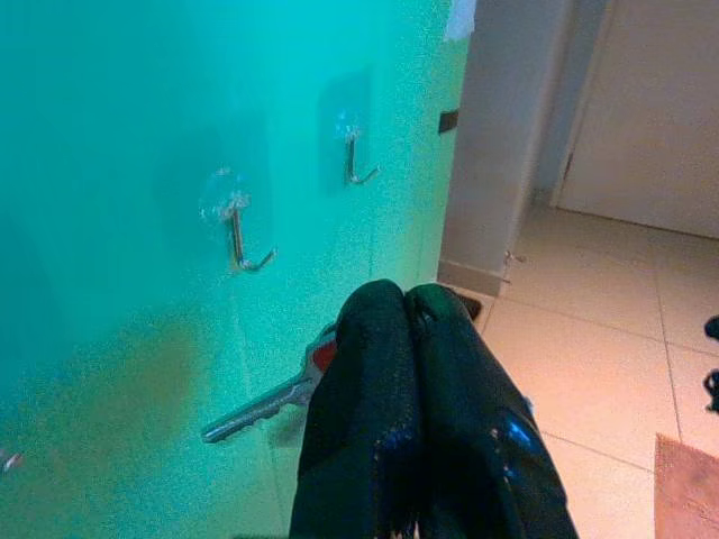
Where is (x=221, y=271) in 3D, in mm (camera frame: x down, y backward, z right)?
(1, -162, -50)

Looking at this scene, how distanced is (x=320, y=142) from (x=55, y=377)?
0.141 m

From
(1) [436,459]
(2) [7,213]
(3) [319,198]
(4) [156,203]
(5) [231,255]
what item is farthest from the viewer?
(3) [319,198]

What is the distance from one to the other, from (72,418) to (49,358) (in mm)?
20

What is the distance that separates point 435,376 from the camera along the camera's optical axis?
6.6 cm

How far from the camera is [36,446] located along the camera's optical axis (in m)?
0.111

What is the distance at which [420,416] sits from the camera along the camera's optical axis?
0.208ft

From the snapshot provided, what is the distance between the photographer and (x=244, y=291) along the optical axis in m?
0.177

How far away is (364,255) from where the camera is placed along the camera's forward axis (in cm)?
29.6

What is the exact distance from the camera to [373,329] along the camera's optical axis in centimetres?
7.8

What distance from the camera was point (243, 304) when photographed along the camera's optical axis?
6.99 inches

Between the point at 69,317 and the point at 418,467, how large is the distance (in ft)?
0.311

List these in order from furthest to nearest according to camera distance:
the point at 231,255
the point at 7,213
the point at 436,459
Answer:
the point at 231,255
the point at 7,213
the point at 436,459

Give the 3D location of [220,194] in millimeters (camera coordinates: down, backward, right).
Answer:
(-25, -152, -47)

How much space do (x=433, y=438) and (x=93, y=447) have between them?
11.1 cm

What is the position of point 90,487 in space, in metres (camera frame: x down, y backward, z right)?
(0.062, -0.129, -0.077)

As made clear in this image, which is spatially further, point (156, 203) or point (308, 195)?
point (308, 195)

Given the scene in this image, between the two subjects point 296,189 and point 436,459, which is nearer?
point 436,459

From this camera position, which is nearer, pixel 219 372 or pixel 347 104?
pixel 219 372

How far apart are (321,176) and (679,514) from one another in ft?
3.477

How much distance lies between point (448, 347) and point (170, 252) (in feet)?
0.328

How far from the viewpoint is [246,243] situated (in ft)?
0.562

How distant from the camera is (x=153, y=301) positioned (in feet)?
0.446
